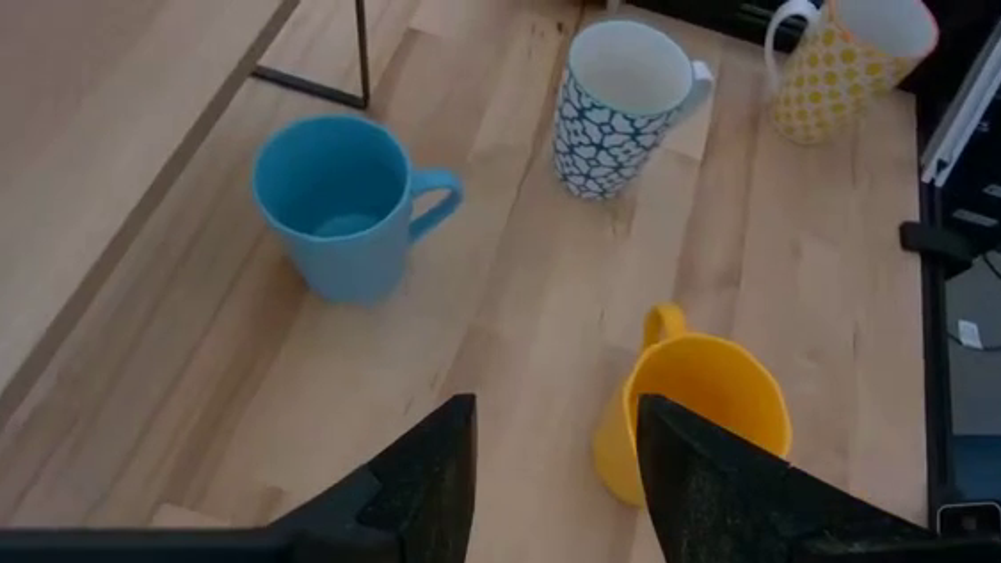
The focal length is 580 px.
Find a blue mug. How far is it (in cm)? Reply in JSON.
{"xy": [336, 180], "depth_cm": 37.2}
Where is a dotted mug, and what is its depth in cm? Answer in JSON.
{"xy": [870, 38], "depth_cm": 43.5}
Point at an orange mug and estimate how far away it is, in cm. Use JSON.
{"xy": [696, 370], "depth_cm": 32.7}
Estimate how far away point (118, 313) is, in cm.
36.4
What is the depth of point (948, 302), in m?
0.47
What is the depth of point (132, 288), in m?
0.37
